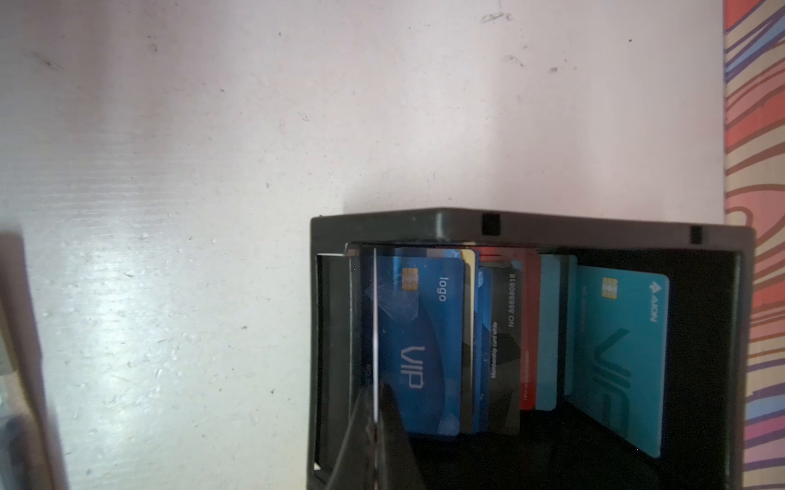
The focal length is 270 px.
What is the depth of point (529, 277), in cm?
15.8
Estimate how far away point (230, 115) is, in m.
0.14
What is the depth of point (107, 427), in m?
0.13
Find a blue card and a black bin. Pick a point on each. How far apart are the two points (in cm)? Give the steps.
Blue card: pixel (622, 324), depth ≈ 15.0 cm
Black bin: pixel (565, 451), depth ≈ 14.1 cm
Offset in the image plane ≈ 7.0 cm
Depth offset = 15.0 - 14.1 = 0.9 cm
Distance = √(offset in the image plane² + depth offset²) = √(7.0² + 0.9²) = 7.1 cm
